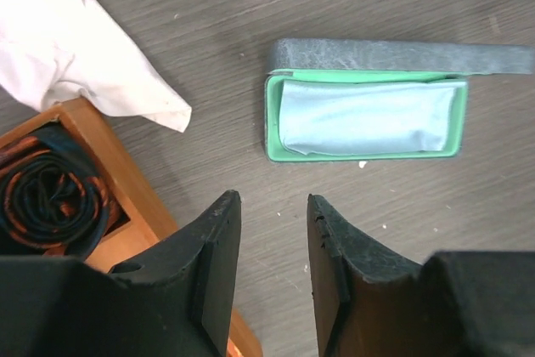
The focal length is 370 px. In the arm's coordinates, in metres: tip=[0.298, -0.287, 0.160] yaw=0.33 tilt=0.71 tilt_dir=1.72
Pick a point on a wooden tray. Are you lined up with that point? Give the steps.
Wooden tray: at (122, 178)
Where the gripper would land if lowered vertically: (247, 145)
Offset right in the image: about -0.086 m
Offset up in the image: about -0.015 m
Image right, in the arm's axes = (cos(yaw), sin(yaw)) = (cos(0.33), sin(0.33)) = (0.946, 0.324)
Image up, in the arm's axes = (-sin(yaw), cos(yaw)) = (-0.324, 0.946)
Move = offset right * image right + offset up * image up = -0.086 * (0.946, 0.324) + (-0.015) * (-0.324, 0.946) = (-0.076, -0.042) m
Target = tip + move = (0.298, -0.287) + (-0.076, -0.042) = (0.222, -0.329) m
Distance to move = sqrt((-0.076)^2 + (-0.042)^2) = 0.087 m
Lined up (within 0.02 m)? 0.087 >= 0.02, so no
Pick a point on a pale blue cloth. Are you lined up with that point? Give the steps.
Pale blue cloth: at (364, 115)
Where the gripper would land if lowered vertically: (247, 145)
Offset right in the image: about 0.095 m
Offset up in the image: about 0.024 m
Image right, in the arm's axes = (cos(yaw), sin(yaw)) = (cos(0.33), sin(0.33)) = (0.946, 0.324)
Image up, in the arm's axes = (-sin(yaw), cos(yaw)) = (-0.324, 0.946)
Move = offset right * image right + offset up * image up = 0.095 * (0.946, 0.324) + 0.024 * (-0.324, 0.946) = (0.082, 0.053) m
Target = tip + move = (0.298, -0.287) + (0.082, 0.053) = (0.380, -0.234) m
Distance to move = sqrt(0.082^2 + 0.053^2) = 0.098 m
Lined up (within 0.02 m)? 0.098 >= 0.02, so no
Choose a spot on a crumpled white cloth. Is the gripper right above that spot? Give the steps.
Crumpled white cloth: at (29, 25)
Where the gripper would land if lowered vertically: (247, 145)
Offset right in the image: about -0.146 m
Offset up in the image: about 0.087 m
Image right, in the arm's axes = (cos(yaw), sin(yaw)) = (cos(0.33), sin(0.33)) = (0.946, 0.324)
Image up, in the arm's axes = (-sin(yaw), cos(yaw)) = (-0.324, 0.946)
Move = offset right * image right + offset up * image up = -0.146 * (0.946, 0.324) + 0.087 * (-0.324, 0.946) = (-0.166, 0.035) m
Target = tip + move = (0.298, -0.287) + (-0.166, 0.035) = (0.132, -0.252) m
Distance to move = sqrt((-0.166)^2 + 0.035^2) = 0.170 m
Lined up (within 0.02 m)? 0.170 >= 0.02, so no
